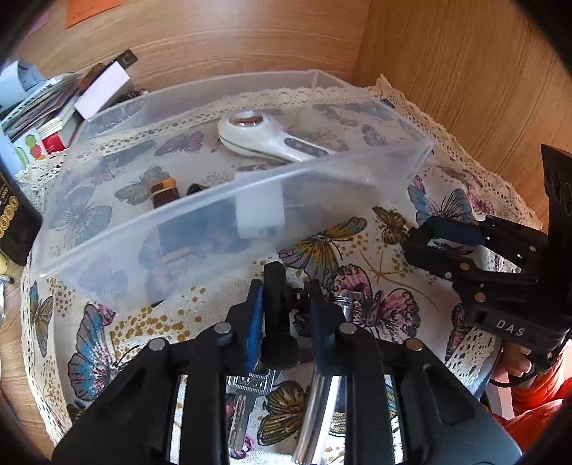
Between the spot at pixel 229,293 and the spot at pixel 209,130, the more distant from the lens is the spot at pixel 209,130.
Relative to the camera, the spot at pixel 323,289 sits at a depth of 14 cm.
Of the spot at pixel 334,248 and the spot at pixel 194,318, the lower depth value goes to the spot at pixel 194,318.
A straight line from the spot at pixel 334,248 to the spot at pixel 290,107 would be 23 cm long.
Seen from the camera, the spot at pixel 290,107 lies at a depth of 28 cm.
